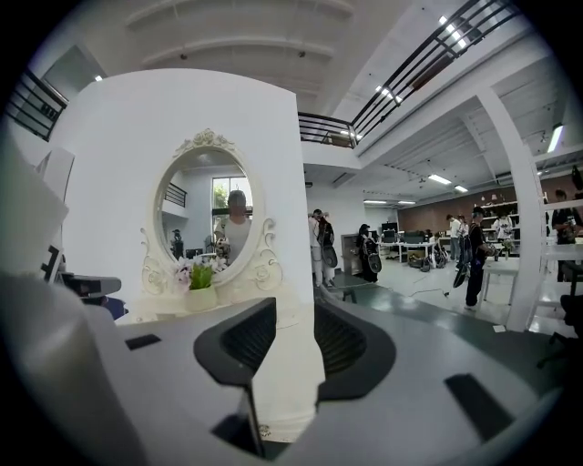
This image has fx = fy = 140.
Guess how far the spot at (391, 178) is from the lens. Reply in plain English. Along the camera's viewing axis, the spot at (391, 178) is 333.6 centimeters out.
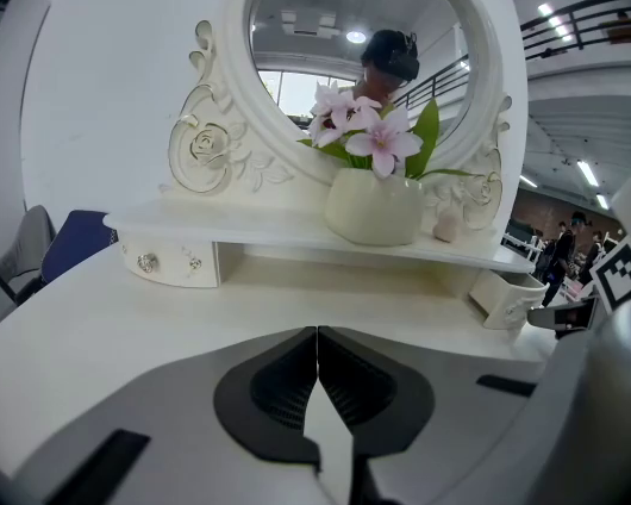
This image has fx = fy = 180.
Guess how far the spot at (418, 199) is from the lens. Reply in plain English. Along the camera's viewing axis, the spot at (418, 199) is 18.3 centimeters out.
